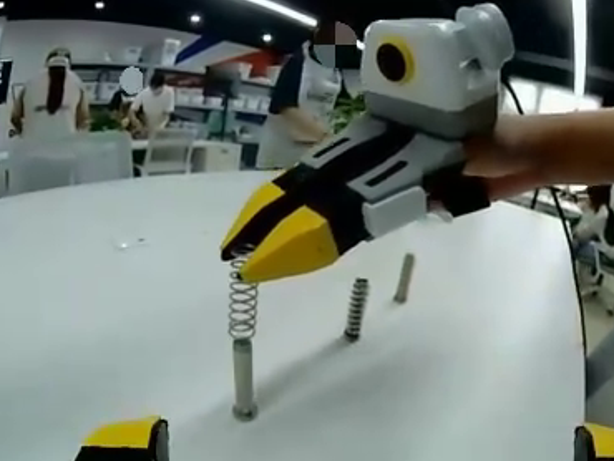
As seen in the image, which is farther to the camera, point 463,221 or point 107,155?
point 107,155

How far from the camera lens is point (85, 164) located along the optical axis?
1.010m

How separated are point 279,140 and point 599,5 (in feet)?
10.760

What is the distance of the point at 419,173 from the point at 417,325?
223 mm

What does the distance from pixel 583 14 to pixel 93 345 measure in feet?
11.346

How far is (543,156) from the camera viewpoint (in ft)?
0.617

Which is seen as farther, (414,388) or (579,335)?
(579,335)

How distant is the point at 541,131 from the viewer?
0.184m

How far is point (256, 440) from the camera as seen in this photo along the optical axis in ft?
0.606

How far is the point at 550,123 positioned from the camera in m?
0.184

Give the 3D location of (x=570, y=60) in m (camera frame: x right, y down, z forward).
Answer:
(3.212, -2.370, 3.215)

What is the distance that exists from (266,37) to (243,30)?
42.2 cm

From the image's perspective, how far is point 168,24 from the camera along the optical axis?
4.346m

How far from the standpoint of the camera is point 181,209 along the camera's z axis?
2.305 feet

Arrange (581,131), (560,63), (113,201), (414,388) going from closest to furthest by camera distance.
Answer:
(581,131), (414,388), (113,201), (560,63)

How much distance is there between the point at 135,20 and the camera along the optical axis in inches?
156.82

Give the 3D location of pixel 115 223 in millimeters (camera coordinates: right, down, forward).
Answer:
(-355, -22, 578)

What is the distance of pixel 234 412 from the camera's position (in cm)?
20.6

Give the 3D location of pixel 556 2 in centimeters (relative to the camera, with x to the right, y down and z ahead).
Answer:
(229.7, -244.1, 231.0)

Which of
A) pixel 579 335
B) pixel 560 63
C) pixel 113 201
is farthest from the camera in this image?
pixel 560 63

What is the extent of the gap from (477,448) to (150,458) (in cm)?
20.2

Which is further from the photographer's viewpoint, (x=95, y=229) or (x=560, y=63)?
(x=560, y=63)

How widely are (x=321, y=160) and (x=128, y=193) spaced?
2.580 feet
